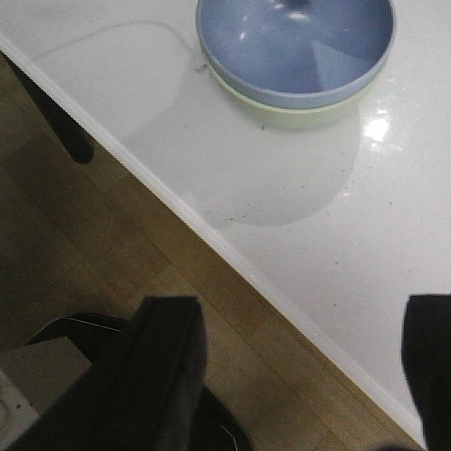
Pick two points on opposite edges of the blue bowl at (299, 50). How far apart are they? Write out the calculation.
True size ~ 12.8 cm
Edges: (200, 40), (392, 40)
Size in pixels = 392 - 200 = 192 px
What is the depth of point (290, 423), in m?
1.005
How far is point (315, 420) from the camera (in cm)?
100.8
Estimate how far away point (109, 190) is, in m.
1.187
